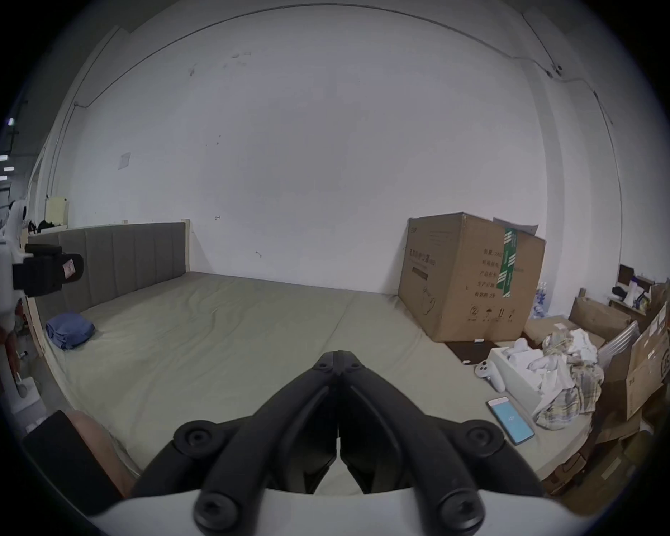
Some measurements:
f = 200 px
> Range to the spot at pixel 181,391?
31.5 cm
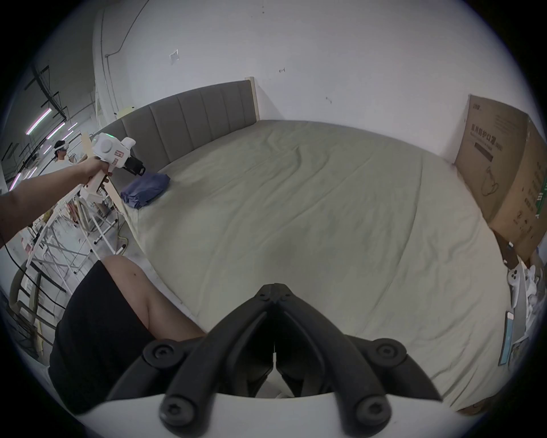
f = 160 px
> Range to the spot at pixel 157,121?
58.1 cm
